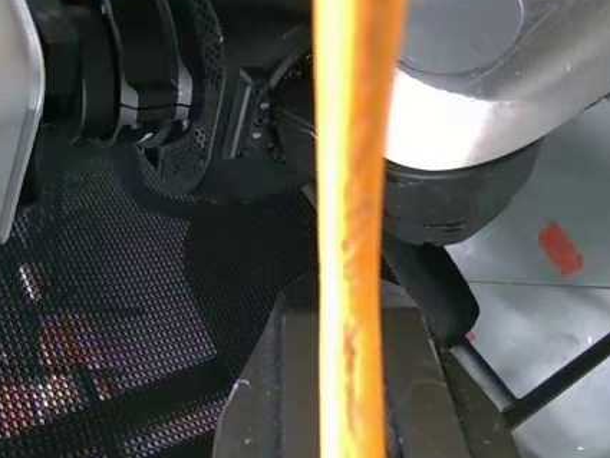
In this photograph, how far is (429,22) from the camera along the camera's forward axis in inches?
8.06

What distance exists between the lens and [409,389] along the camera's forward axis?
0.225 ft

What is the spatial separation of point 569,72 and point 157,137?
0.483 ft

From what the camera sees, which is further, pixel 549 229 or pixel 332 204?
pixel 549 229

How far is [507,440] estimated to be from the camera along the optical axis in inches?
2.61

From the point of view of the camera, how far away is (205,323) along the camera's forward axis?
627 millimetres

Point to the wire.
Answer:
[350, 256]

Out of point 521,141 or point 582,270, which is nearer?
point 521,141

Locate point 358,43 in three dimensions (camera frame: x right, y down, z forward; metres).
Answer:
(0.005, -0.019, 0.057)

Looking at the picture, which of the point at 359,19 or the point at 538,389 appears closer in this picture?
the point at 359,19

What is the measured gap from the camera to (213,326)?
0.628 m

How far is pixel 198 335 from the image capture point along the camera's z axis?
2.030ft

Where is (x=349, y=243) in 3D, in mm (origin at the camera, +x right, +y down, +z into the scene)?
(5, 2, 61)

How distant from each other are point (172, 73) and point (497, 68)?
4.32 inches

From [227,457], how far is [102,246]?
23.84 inches

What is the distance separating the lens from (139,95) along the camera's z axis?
0.573ft

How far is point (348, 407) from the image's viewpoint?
0.194 ft
